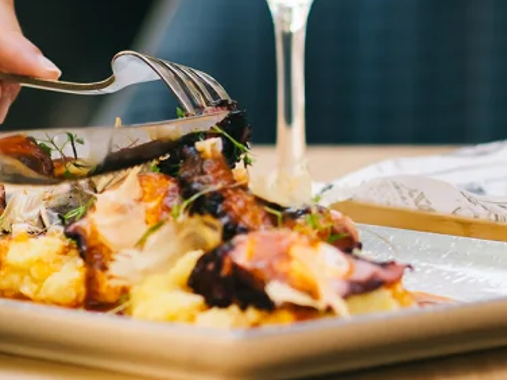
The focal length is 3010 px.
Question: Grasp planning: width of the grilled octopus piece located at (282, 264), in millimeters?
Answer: 29 millimetres

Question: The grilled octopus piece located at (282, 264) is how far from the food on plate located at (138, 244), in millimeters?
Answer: 66 millimetres

